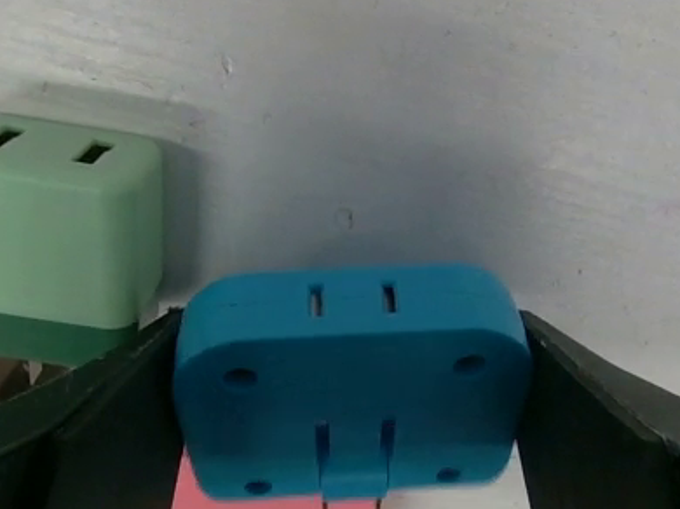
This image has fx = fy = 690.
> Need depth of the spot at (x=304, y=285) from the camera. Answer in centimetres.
The estimated depth of the spot at (x=304, y=285) from the camera is 12.6 cm.
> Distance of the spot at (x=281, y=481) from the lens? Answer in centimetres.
The z-distance from the camera to the spot at (x=281, y=481) is 13.9 cm.
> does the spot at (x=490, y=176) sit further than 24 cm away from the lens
No.
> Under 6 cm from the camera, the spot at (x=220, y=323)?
No.
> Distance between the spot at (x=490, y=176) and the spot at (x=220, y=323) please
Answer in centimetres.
A straight line from the spot at (x=490, y=176) to the spot at (x=220, y=323) would be 6.5 cm long.
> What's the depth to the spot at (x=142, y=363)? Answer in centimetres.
Along the camera's viewing axis, the spot at (x=142, y=363) is 11.4 cm out.
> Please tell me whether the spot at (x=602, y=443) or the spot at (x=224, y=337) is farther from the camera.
Measured from the camera, the farther of the spot at (x=602, y=443) and the spot at (x=224, y=337) is the spot at (x=224, y=337).
